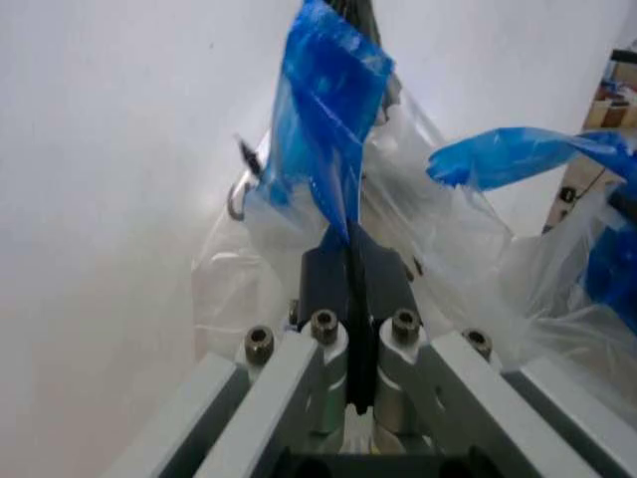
Please identify which of the point at <70, 50> and the blue handle strip near <328, 128> is nearest the camera.
Answer:
blue handle strip near <328, 128>
Give me the range from the camera to the point at <102, 204>. In meters, please. Leave out the unit.
Answer:
0.311
Which is more close to camera, the point at <240, 88> or the point at <588, 73>?
Answer:
point at <240, 88>
Checking: how far is the point at <471, 124> from my camera right now in meters? Leave out the unit.
Answer:
0.464
So how far away from us is the point at <114, 58> in this picture in meters? Leave out the unit.
Answer:
0.273
Estimate how far from the lens the point at <156, 333> is. In meters, please. Leave out the unit.
Answer:
0.386
How far does the point at <240, 88> sit from the blue handle strip near <328, 128> in meters? Leave out the unit.
Answer:
0.213
